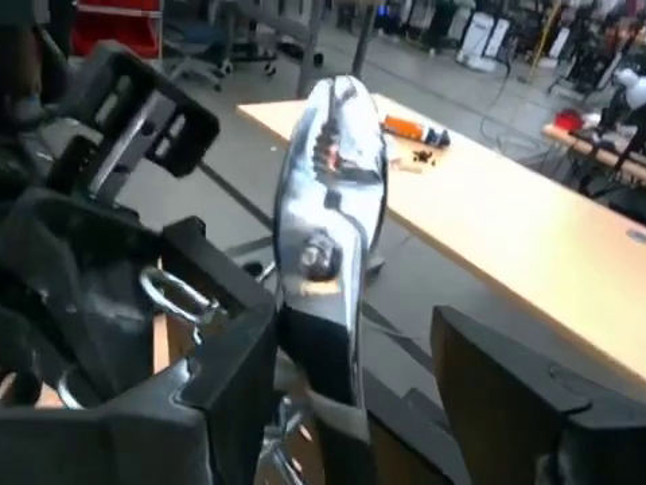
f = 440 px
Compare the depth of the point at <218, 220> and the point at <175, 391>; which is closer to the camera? the point at <175, 391>
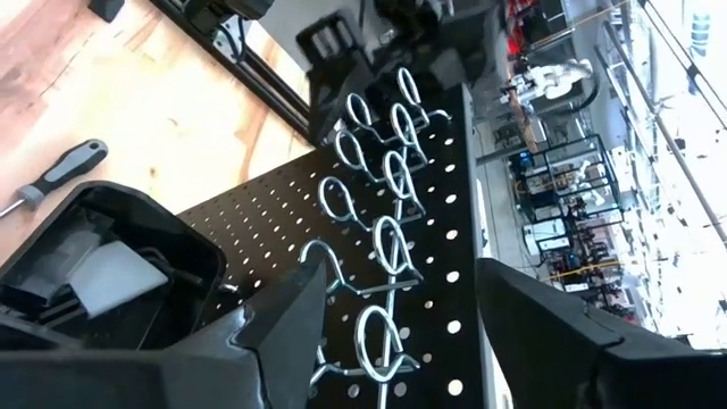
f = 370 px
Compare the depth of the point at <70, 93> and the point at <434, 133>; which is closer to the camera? the point at <434, 133>
